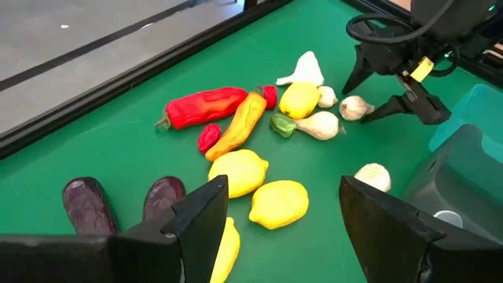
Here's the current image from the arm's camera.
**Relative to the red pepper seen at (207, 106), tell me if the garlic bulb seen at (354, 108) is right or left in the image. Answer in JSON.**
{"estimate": "right"}

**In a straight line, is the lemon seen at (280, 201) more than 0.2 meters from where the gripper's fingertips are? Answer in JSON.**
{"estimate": false}

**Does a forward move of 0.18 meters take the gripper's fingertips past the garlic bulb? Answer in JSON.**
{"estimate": false}

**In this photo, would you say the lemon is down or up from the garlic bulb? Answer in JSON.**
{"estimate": "down"}

